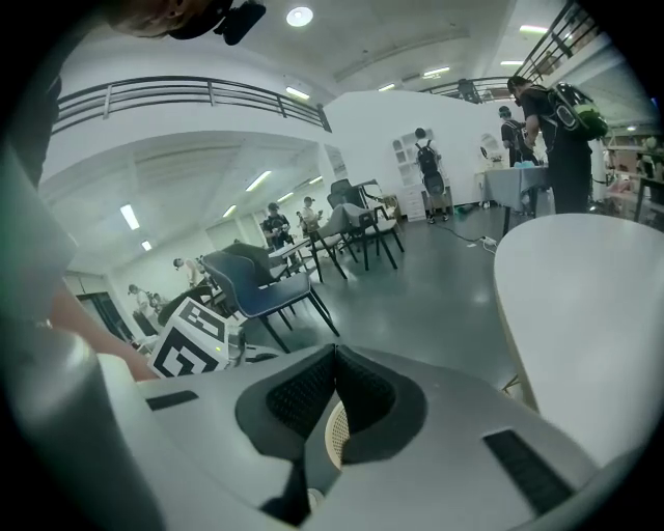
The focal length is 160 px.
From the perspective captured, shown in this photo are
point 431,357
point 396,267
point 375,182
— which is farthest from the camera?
point 375,182

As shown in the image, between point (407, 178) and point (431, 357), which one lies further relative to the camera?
point (407, 178)

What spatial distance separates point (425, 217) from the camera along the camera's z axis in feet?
10.898

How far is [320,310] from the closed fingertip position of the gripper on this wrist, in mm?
969

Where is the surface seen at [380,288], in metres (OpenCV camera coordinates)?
(0.460, 0.236, 1.483)

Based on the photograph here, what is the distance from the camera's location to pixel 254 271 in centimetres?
124.4

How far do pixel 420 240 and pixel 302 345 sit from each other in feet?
7.315

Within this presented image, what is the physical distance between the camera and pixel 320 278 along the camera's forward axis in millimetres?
2205

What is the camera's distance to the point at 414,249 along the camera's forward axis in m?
2.026

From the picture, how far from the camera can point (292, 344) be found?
116.7 centimetres

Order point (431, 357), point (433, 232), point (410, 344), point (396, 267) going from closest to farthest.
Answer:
point (431, 357), point (410, 344), point (396, 267), point (433, 232)

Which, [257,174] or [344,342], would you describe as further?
[257,174]

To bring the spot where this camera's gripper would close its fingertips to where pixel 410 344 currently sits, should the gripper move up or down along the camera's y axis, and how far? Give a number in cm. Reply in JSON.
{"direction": "down", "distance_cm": 42.4}

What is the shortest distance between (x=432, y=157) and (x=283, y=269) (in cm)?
320.5

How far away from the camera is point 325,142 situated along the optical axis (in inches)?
136.90

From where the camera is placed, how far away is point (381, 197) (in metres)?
3.151

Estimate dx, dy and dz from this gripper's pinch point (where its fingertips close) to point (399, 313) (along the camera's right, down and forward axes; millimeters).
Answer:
(503, 312, 976)

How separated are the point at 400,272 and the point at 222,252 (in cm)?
168.7

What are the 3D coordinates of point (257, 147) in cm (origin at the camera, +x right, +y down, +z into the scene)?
(-171.1, -265.9, 284.8)

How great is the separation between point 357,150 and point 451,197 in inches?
107.86

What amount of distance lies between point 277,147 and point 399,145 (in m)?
3.026

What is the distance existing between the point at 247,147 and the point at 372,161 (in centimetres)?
311.1

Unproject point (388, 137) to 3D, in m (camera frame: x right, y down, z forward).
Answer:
(1.404, -3.242, 3.194)

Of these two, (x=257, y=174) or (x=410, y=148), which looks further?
(x=257, y=174)

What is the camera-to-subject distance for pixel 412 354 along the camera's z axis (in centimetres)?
75.2

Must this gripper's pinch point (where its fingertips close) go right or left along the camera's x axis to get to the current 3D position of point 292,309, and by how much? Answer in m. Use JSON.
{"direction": "left", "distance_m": 0.460}

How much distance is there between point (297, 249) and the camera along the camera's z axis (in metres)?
2.666
